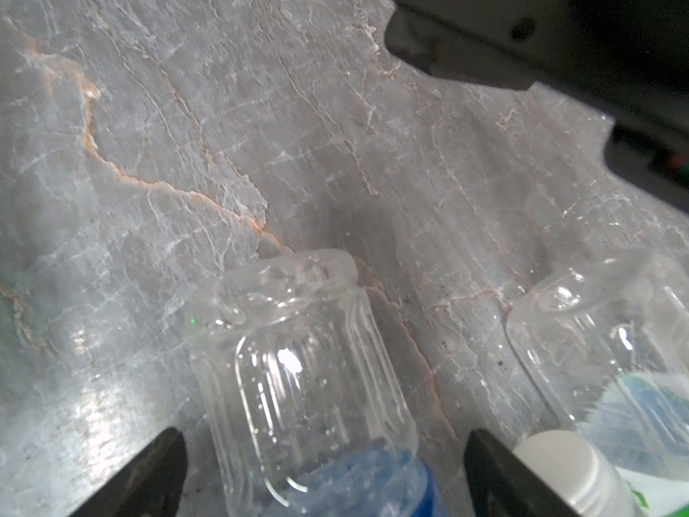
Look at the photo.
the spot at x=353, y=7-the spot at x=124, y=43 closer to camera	the spot at x=124, y=43
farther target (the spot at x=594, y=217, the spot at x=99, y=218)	the spot at x=594, y=217
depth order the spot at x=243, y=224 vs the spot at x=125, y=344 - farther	the spot at x=243, y=224
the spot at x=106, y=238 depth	132mm
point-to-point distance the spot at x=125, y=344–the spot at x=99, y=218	52mm
